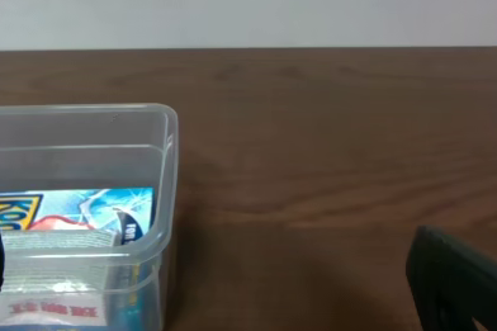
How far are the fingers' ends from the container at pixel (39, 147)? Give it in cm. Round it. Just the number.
24
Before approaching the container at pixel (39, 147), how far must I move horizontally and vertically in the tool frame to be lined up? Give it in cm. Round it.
left by 12 and down by 8
